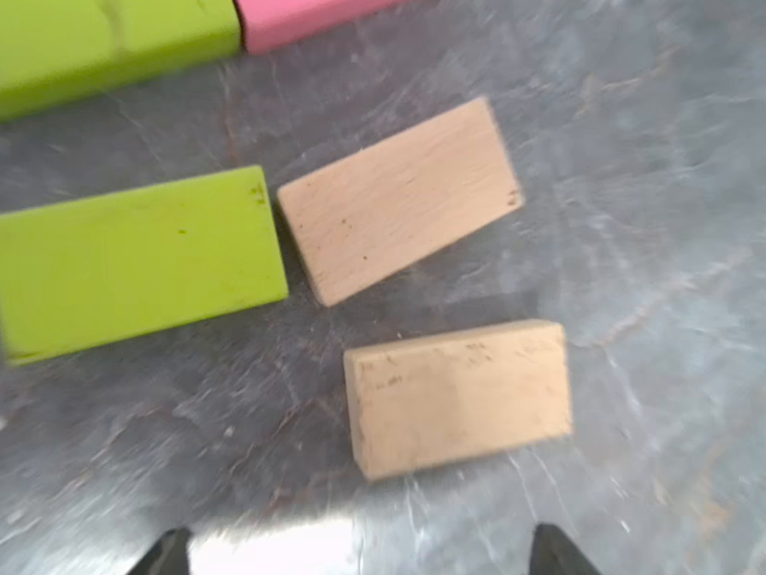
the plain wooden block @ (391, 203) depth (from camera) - 12 centimeters
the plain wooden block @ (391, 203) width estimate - 3 centimeters
